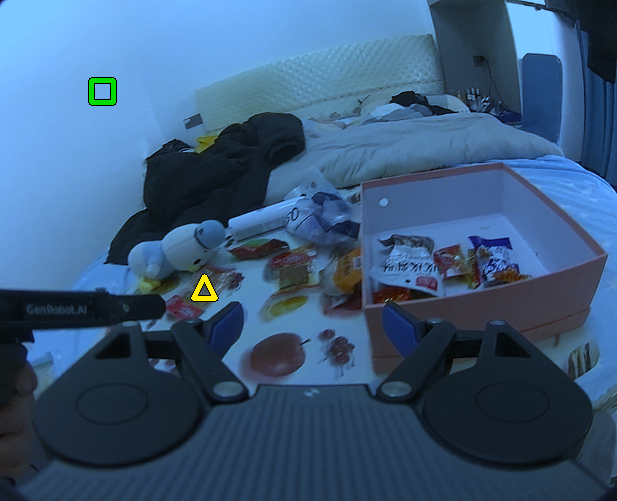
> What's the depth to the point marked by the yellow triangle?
The point marked by the yellow triangle sits about 56.9 cm away.
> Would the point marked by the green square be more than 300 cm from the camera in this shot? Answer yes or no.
No.
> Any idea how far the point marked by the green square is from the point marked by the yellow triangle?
~184.6 cm
